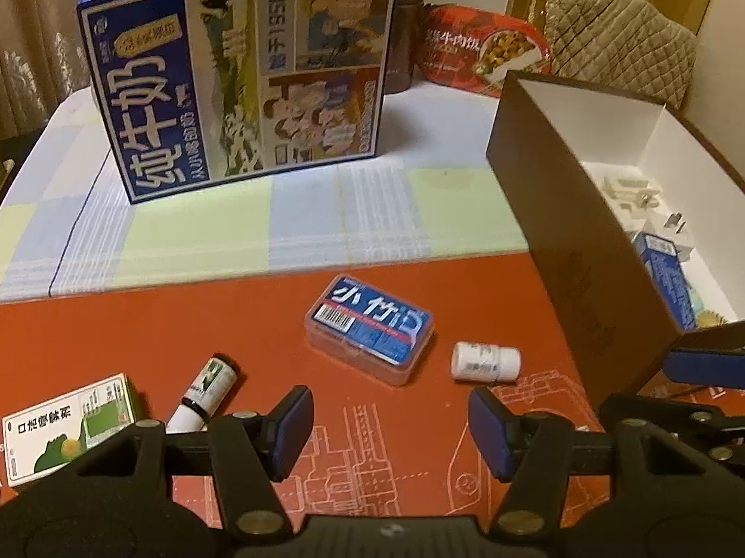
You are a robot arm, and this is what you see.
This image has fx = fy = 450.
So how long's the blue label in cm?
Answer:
8 centimetres end to end.
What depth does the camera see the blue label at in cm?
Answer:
Approximately 31 centimetres.
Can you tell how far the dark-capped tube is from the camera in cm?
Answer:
It's roughly 27 centimetres from the lens.
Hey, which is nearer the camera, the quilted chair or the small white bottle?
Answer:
The small white bottle is the nearer one.
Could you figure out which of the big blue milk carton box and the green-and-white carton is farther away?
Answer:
I think the big blue milk carton box.
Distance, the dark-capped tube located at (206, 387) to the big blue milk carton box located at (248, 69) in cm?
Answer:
It's about 27 centimetres.
